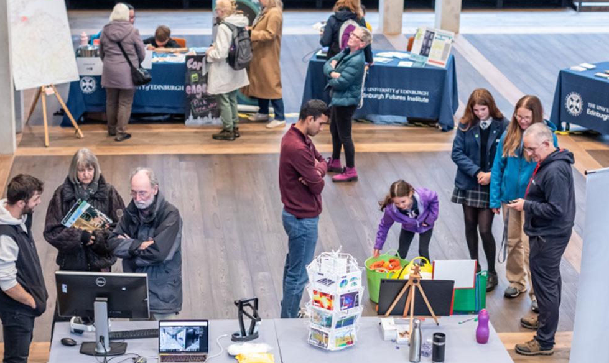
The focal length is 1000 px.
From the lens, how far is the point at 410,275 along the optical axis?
5.51 meters

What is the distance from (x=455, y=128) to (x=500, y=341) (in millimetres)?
6080

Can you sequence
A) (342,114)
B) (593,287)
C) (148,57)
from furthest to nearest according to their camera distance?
(148,57) → (342,114) → (593,287)

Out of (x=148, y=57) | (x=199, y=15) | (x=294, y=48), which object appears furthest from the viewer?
(x=199, y=15)

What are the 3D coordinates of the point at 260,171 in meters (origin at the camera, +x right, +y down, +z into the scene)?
(-0.44, -0.10, 9.98)

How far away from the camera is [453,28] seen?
55.4ft

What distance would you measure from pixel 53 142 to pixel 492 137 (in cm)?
539

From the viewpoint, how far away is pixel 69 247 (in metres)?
5.91

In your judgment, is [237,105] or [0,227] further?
[237,105]

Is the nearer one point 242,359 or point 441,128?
point 242,359

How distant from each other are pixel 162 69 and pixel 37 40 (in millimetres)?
1499

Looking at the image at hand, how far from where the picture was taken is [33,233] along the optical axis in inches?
331

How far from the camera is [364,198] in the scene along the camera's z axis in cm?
932

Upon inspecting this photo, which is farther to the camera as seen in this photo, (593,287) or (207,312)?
(207,312)

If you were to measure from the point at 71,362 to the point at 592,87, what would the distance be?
24.2 ft

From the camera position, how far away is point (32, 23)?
1018cm

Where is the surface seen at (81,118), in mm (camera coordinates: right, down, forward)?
(-2520, -712, 11360)

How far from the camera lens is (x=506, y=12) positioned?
766 inches

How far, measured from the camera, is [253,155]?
10441 mm

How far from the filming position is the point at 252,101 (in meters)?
11.9

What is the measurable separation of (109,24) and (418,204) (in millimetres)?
4941

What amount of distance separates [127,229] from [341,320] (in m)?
1.40

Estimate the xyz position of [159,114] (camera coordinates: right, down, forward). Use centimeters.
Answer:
(-168, -77, 1163)
